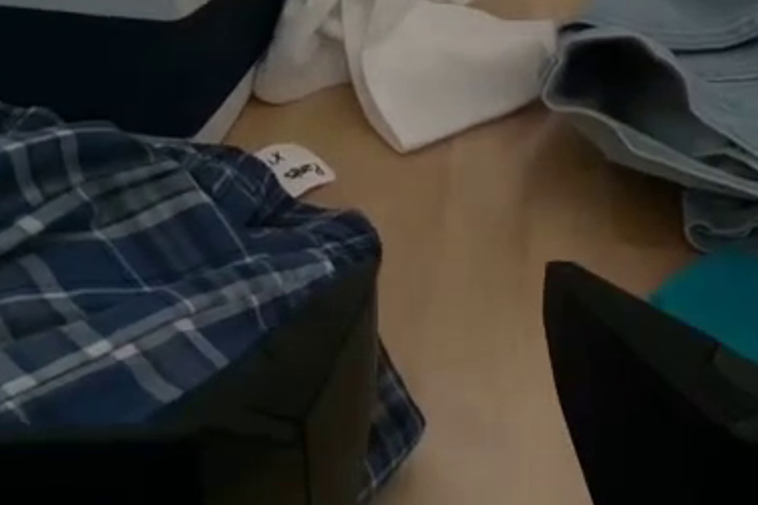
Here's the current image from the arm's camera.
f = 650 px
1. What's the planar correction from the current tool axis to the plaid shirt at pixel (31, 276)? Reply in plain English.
In gripper coordinates, pointing the fingers straight at the plaid shirt at pixel (31, 276) calls for a shift of 10.7 cm left and 2.6 cm down.
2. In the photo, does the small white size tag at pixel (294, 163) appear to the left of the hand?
Yes.
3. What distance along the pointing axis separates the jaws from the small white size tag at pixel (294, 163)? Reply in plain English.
Along the tool axis, the small white size tag at pixel (294, 163) sits beyond the tool tip by 22.3 cm.
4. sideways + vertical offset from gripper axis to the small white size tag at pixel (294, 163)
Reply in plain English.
To center the small white size tag at pixel (294, 163) on the tool axis, the gripper moves 6.8 cm left and 5.2 cm down.
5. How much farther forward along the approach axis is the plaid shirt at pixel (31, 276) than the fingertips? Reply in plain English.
Along the tool axis, the plaid shirt at pixel (31, 276) sits beyond the tool tip by 5.2 cm.
